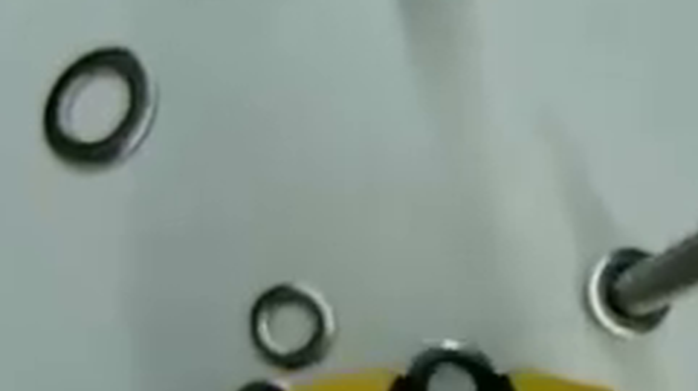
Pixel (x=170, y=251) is 0.0 cm above the table.
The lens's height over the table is 13.7 cm.
